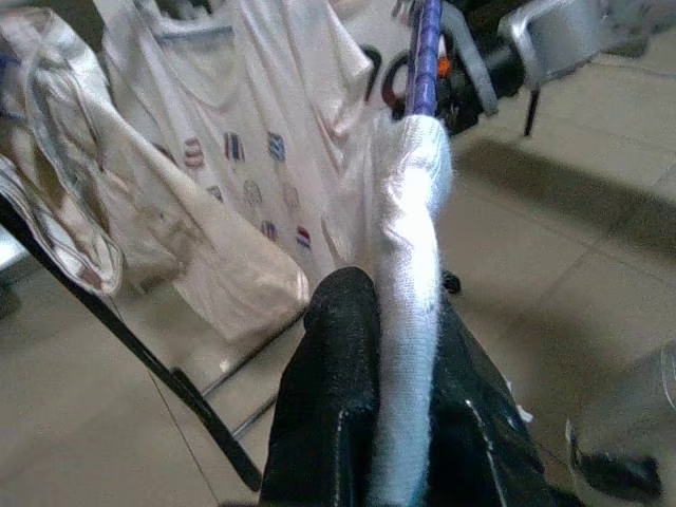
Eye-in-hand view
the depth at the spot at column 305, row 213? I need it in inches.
30.7 in

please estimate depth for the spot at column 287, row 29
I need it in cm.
57.7 cm

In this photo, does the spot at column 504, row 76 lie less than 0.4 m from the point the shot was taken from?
yes

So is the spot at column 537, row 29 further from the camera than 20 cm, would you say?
yes

